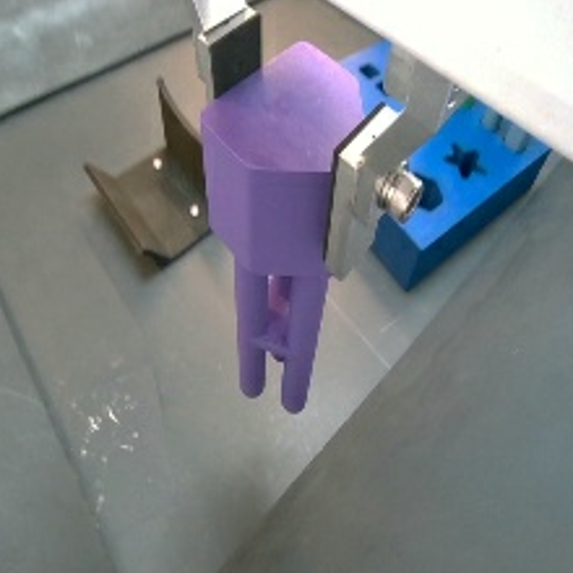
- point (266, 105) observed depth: 140 mm
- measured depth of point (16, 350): 342 mm
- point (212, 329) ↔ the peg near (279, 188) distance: 267 mm
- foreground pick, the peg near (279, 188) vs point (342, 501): the peg near (279, 188)
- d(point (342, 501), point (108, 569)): 164 mm
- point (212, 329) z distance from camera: 383 mm
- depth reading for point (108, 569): 275 mm
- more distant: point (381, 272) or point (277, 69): point (381, 272)
